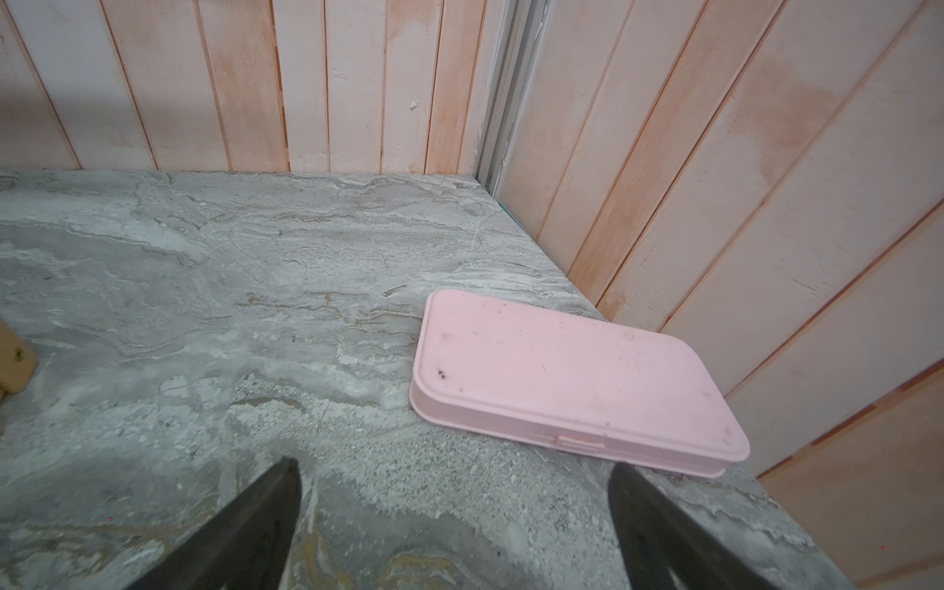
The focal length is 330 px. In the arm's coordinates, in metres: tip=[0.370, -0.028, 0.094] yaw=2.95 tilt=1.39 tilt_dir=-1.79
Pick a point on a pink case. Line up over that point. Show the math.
Pink case: pixel (526, 373)
Spot straight below the gripper: (425, 577)
Gap right in the image ≈ 0.053 m
Gap up in the image ≈ 0.089 m
Image right, in the arm's axes = (cos(yaw), sin(yaw)) = (cos(2.95), sin(2.95)) = (-0.982, 0.190)
Image up, in the arm's axes = (-sin(yaw), cos(yaw)) = (-0.190, -0.982)
Move = gap right × image right + gap up × image up = 0.053 × (-0.982, 0.190) + 0.089 × (-0.190, -0.982) = (-0.069, -0.077) m
Target = tip + move = (0.370, -0.028) + (-0.069, -0.077) = (0.301, -0.105) m
Length of the move = √((-0.069)² + (-0.077)²) = 0.103 m
Lined up before the move (within 0.02 m)? 0.103 ≥ 0.02, so no
